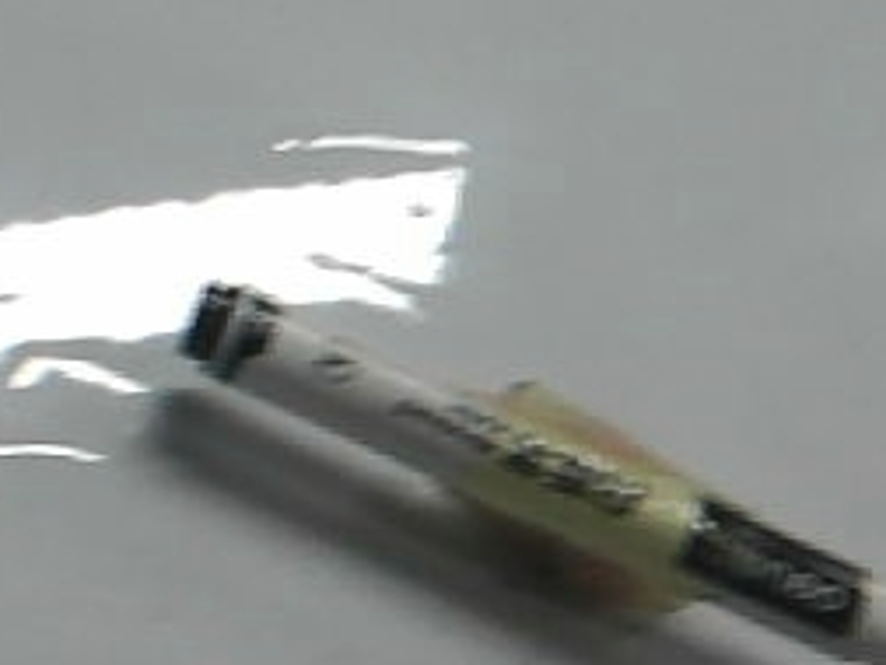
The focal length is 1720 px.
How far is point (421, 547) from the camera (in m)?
0.274
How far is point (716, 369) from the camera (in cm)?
30.2
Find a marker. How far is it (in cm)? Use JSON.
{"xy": [635, 516], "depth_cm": 25.6}
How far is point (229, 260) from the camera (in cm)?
28.6
